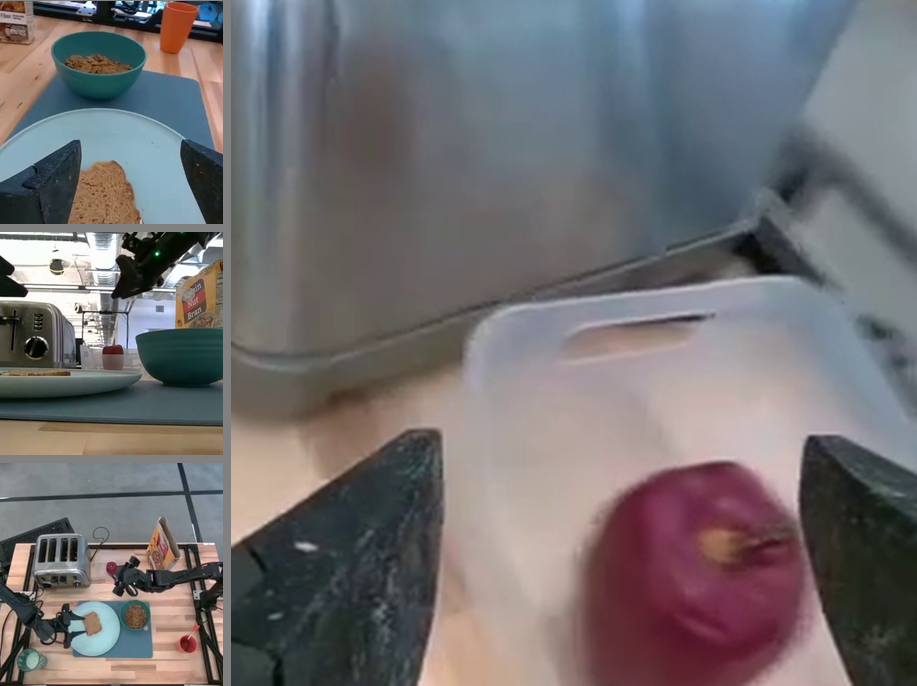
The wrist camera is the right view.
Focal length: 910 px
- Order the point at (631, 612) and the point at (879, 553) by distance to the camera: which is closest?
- The point at (879, 553)
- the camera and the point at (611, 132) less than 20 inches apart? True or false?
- True
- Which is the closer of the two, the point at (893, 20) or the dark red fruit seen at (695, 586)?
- The dark red fruit seen at (695, 586)
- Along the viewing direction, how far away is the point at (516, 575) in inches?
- Approx. 12.1 inches
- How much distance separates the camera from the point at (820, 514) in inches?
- Approx. 4.0 inches
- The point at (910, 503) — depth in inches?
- Approx. 3.4 inches
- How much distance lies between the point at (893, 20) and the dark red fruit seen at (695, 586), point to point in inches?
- Approx. 103.9 inches
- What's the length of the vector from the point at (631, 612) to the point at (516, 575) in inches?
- Approx. 2.9 inches
